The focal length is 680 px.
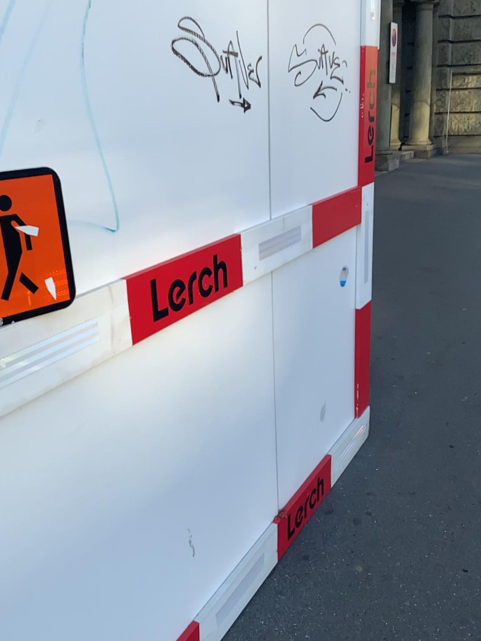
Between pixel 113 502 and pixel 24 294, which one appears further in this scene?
pixel 113 502

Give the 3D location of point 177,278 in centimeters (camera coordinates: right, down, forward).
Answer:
(-15, -10, 160)

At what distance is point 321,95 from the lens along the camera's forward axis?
86.5 inches

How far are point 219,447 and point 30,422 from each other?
2.52ft

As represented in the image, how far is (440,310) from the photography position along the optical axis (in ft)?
15.2

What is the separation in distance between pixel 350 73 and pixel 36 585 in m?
1.95

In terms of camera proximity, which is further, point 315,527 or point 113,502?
point 315,527

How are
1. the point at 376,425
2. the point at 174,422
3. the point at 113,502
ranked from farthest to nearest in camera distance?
the point at 376,425, the point at 174,422, the point at 113,502

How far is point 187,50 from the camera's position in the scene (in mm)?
1544

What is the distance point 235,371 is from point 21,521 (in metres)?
0.83

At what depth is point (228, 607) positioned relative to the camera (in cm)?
201

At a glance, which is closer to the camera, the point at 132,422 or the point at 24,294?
the point at 24,294

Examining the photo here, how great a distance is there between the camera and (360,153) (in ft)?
8.49

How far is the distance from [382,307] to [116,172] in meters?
3.56

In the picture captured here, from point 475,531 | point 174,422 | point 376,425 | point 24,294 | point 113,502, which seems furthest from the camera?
point 376,425

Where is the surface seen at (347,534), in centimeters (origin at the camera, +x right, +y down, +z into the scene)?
(37, 75, 239)

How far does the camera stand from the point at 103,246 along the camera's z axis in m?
1.33

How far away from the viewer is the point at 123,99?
1.36 m

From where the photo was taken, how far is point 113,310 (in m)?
1.40

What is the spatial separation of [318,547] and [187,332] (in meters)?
1.05

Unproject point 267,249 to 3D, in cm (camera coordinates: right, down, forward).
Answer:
(8, -21, 202)

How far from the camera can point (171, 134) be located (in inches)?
60.1

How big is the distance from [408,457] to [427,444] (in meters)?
0.14
